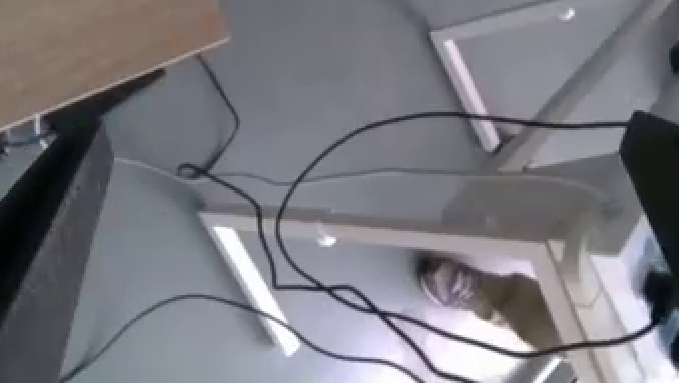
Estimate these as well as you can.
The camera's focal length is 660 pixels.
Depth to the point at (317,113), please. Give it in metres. 1.39
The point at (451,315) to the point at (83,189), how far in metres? 1.61
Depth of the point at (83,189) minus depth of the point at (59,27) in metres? -0.22
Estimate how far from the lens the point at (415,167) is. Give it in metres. 1.58
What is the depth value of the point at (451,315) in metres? 1.65
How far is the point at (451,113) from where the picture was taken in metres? 1.60
